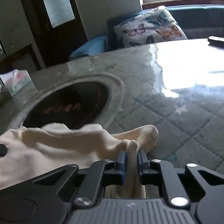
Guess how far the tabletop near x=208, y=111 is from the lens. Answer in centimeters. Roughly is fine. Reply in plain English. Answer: From the lens, the tabletop near x=208, y=111 is about 21cm away.
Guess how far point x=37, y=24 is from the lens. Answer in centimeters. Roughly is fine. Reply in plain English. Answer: From the lens, point x=37, y=24 is about 214cm away.
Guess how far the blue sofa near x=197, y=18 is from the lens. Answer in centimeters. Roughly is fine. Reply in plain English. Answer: From the lens, the blue sofa near x=197, y=18 is about 139cm away.
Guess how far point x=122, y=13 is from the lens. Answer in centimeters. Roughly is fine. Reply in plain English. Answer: From the lens, point x=122, y=13 is about 172cm away.
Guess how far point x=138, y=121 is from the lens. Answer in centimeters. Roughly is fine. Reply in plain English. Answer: From the lens, point x=138, y=121 is about 24cm away.
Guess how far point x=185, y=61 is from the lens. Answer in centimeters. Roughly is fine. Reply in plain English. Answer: From the lens, point x=185, y=61 is about 36cm away.
